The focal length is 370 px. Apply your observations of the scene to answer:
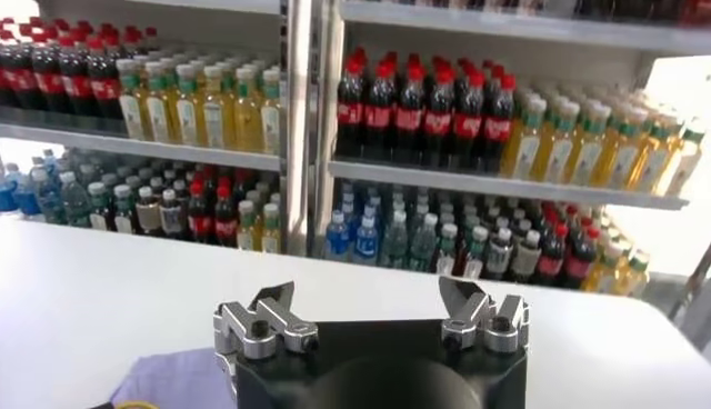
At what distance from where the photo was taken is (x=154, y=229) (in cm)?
105.2

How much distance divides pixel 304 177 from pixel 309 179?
0.099 feet

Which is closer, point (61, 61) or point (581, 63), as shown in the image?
point (61, 61)

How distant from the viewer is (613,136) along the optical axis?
2.773 ft

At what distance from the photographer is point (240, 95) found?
0.890m

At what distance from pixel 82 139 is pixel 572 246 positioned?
1297mm

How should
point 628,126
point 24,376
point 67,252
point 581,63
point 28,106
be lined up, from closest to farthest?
point 24,376 < point 67,252 < point 628,126 < point 28,106 < point 581,63

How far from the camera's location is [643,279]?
37.84 inches

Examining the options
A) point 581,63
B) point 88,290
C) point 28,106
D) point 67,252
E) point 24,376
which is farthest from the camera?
point 581,63

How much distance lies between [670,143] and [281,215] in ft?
3.004

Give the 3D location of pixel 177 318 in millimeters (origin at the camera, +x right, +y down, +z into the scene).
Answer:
(-158, 95, 318)

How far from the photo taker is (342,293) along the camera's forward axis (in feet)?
1.198

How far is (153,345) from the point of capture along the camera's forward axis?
29.2 cm

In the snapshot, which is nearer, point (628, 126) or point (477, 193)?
point (628, 126)

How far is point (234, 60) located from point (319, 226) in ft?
1.622

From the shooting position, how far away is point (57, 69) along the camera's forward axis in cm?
89.8

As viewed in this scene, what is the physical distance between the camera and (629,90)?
106.7cm

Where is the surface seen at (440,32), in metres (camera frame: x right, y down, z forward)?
(0.236, -0.514, 1.071)

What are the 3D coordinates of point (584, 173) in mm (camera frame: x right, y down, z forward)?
(541, -84, 880)

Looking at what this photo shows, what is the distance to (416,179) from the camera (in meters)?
0.905

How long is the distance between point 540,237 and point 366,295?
76.2 centimetres

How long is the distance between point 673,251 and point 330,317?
1373mm

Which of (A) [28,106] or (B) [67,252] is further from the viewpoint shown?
(A) [28,106]
